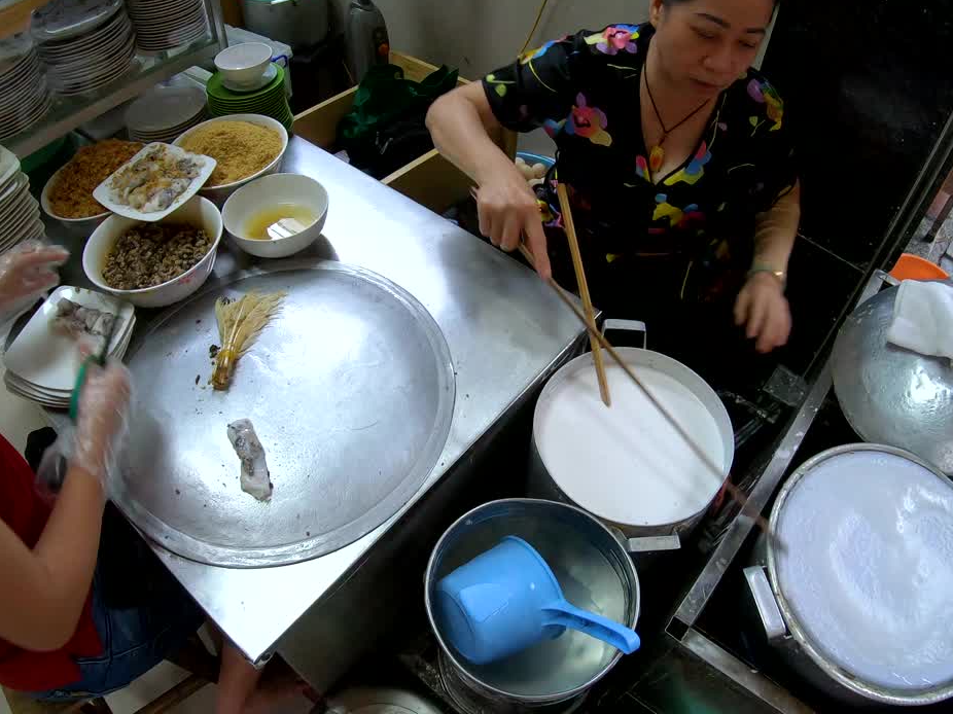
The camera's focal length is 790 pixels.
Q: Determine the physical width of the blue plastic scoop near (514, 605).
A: approximately 15.8 cm
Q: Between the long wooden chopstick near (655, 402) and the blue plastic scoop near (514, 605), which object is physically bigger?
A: the long wooden chopstick
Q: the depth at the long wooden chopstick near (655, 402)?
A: approximately 128.4 cm
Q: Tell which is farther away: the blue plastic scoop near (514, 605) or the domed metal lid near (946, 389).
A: the domed metal lid
